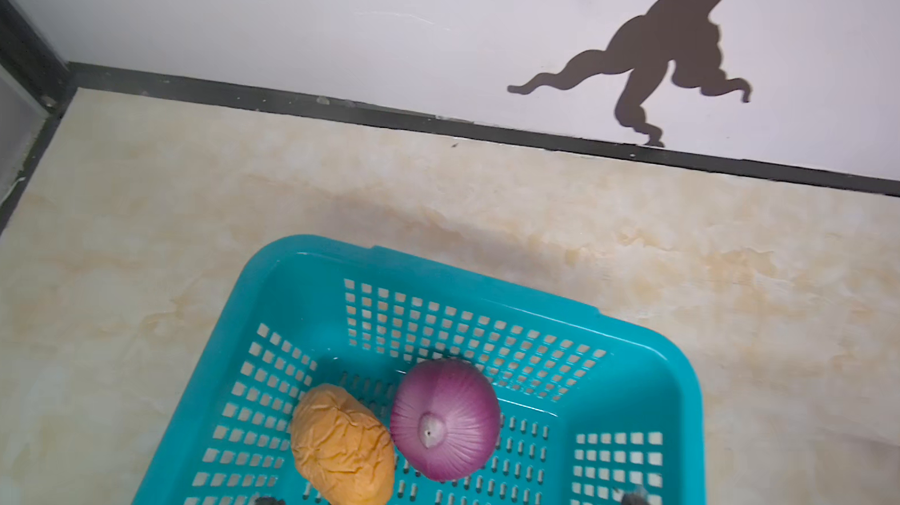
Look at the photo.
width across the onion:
0.07m
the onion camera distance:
0.23m
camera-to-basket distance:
0.26m
